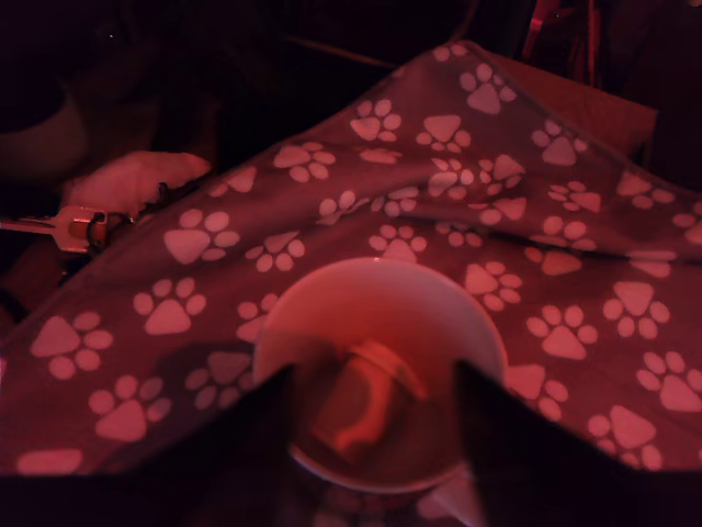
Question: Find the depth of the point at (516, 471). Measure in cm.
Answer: 8.6 cm.

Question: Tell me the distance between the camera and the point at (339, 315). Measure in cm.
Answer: 18.9 cm.

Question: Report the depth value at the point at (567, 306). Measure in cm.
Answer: 26.5 cm.

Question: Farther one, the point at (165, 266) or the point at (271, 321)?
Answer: The point at (165, 266).

